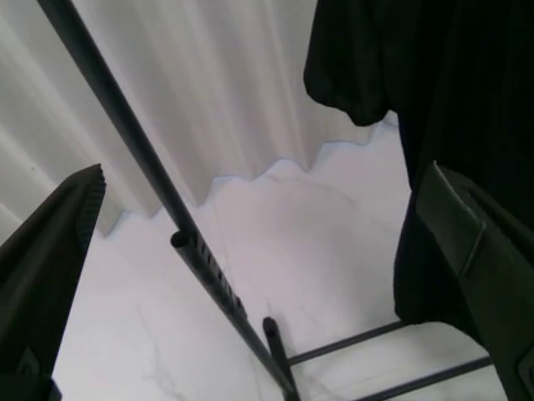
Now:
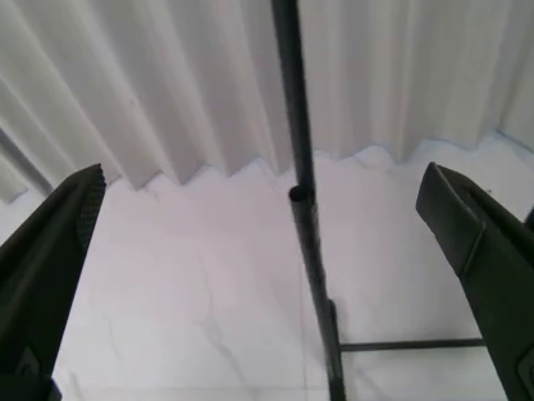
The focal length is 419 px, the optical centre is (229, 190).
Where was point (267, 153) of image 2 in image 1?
[180, 190]
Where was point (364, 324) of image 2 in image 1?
[307, 333]
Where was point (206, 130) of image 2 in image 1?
[116, 180]
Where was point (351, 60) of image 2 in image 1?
[237, 87]
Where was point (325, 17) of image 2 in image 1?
[201, 53]
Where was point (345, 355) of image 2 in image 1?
[294, 368]
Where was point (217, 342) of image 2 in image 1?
[170, 390]
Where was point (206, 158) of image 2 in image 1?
[124, 205]
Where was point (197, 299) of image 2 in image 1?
[143, 351]
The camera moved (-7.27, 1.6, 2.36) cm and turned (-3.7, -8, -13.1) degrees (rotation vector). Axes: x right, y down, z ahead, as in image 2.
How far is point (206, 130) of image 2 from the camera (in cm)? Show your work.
Same point in image 1: (116, 180)
Lens distortion: small
Without the rotation = (116, 180) rotated by (3.7, 8, 13.1) degrees = (184, 135)
Parallax in x = 184 - 206 = -22 px
Pixels from centre = 184 - 229 = -45 px
Depth = (focal length * move right - pixels from centre * move ahead) / parallax = (419 * (-7.27) - (-45) * 2.36) / (-22) = (-3046.13 - (-106.2)) / (-22) = -2939.93 / (-22) = 133.6 cm
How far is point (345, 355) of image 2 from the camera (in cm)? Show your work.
Same point in image 1: (294, 368)
Lens distortion: small
Without the rotation = (294, 368) rotated by (3.7, 8, 13.1) degrees = (313, 358)
Parallax in x = 313 - 345 = -32 px
Pixels from centre = 313 - 229 = 84 px
Depth = (focal length * move right - pixels from centre * move ahead) / parallax = (419 * (-7.27) - 84 * 2.36) / (-32) = (-3046.13 - 198.24) / (-32) = -3244.37 / (-32) = 101.4 cm
